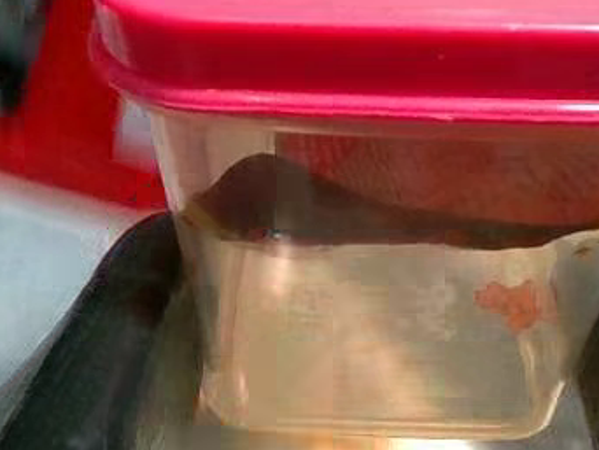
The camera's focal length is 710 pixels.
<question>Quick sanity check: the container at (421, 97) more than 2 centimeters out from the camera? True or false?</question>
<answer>true</answer>
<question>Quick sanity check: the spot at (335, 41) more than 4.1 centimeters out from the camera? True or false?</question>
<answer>true</answer>
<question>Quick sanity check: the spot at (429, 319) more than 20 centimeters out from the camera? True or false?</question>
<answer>false</answer>
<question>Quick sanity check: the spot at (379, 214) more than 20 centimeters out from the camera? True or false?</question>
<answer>false</answer>
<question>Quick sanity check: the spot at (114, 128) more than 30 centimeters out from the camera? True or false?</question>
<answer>true</answer>
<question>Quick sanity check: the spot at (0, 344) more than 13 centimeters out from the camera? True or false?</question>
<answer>true</answer>
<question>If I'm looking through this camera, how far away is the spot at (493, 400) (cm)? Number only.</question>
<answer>9.6</answer>
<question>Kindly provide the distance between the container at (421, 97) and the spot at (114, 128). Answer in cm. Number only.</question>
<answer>46.2</answer>
